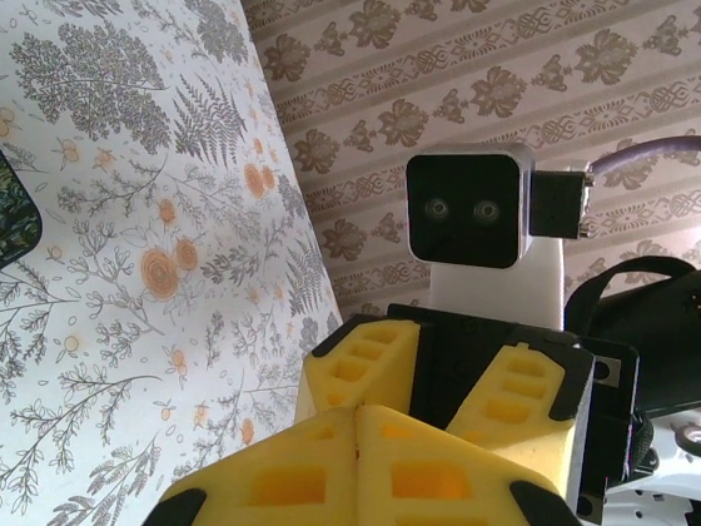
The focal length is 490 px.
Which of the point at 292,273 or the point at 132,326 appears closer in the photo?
the point at 132,326

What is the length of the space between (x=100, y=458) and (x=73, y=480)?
0.02m

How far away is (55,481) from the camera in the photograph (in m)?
0.26

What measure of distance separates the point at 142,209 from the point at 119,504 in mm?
200

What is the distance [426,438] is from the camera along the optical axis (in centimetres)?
7.7

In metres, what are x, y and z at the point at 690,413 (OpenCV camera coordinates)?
(0.229, 0.102, 0.330)

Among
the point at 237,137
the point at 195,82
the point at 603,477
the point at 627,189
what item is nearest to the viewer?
the point at 603,477

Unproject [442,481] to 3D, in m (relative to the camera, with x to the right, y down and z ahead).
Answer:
(0.014, 0.032, 0.073)

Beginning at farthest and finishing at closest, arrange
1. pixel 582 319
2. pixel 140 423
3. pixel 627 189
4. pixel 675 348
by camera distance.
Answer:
pixel 627 189 → pixel 140 423 → pixel 582 319 → pixel 675 348

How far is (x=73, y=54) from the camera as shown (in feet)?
1.10

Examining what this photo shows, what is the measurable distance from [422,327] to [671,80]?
0.63m

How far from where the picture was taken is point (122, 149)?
36.0 centimetres

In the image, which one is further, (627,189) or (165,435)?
(627,189)

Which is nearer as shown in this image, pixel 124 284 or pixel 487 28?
pixel 124 284

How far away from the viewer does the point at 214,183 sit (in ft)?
1.56

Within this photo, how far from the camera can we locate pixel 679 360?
8.21 inches

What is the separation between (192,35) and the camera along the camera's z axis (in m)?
0.50

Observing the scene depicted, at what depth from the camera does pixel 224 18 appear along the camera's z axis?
582 mm

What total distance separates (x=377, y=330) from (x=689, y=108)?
0.65m

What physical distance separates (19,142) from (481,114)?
55.2 centimetres

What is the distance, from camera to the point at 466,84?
2.159ft

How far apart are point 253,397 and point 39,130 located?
10.95 inches

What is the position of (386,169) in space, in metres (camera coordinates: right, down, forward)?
(0.052, -0.137, 0.713)
